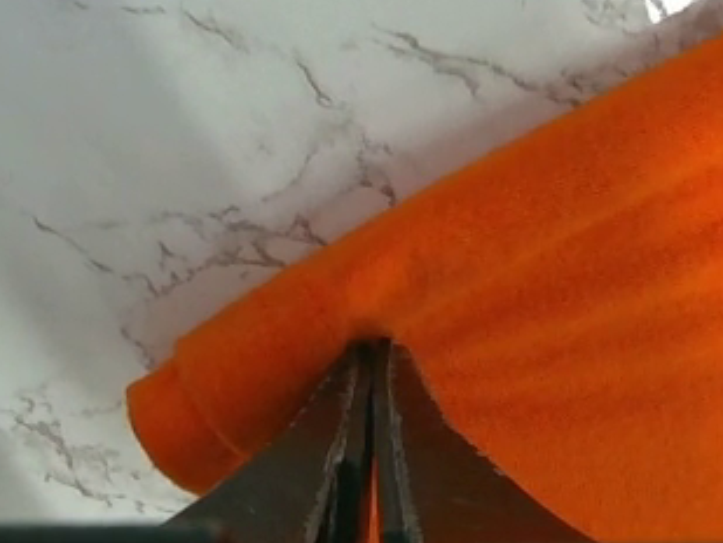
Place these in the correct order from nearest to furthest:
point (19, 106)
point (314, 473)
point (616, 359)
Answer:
point (314, 473)
point (19, 106)
point (616, 359)

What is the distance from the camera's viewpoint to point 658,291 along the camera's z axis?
0.146 meters

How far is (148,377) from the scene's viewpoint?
146 mm

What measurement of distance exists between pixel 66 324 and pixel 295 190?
0.042 metres

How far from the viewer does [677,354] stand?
0.496ft

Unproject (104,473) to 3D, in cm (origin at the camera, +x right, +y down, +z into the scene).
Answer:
(-4.4, 3.5, 16.0)

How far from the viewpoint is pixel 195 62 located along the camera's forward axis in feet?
0.422

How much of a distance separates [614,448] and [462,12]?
78 millimetres

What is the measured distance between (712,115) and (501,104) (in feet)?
0.102

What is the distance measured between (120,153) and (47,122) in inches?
0.42

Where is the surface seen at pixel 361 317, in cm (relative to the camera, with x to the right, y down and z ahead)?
(0.0, 0.7, 14.2)

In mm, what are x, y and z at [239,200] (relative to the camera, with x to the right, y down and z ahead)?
(-18, -11, 139)

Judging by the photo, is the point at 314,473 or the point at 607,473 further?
the point at 607,473

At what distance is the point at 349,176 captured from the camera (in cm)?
13.9

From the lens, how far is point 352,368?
0.134 m

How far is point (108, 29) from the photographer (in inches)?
4.94

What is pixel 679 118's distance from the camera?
13.4 centimetres

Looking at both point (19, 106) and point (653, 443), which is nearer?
point (19, 106)

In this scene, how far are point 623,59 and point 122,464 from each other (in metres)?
0.106

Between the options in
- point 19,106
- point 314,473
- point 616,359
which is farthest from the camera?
point 616,359

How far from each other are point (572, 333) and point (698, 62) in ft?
0.151

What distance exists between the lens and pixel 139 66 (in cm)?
12.8
